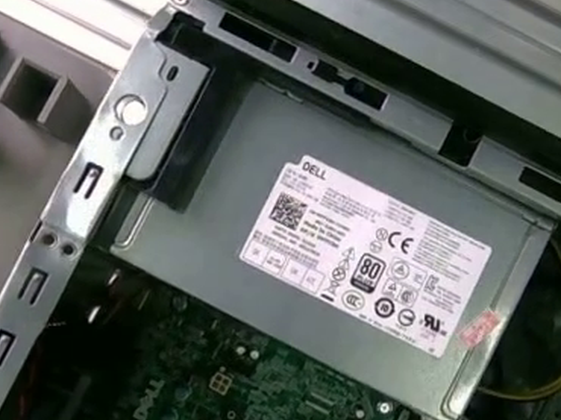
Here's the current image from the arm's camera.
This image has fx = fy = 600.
Q: distance from camera to the point at (367, 5), in millimetres? A rough figure will do.
A: 389 millimetres
Q: camera to the point at (334, 173) distance pls
Measure in millimetres. A rough figure will do.
A: 211 millimetres
Q: Depth reading at the point at (428, 14), in millimetres? A rough figure will do.
A: 390 millimetres
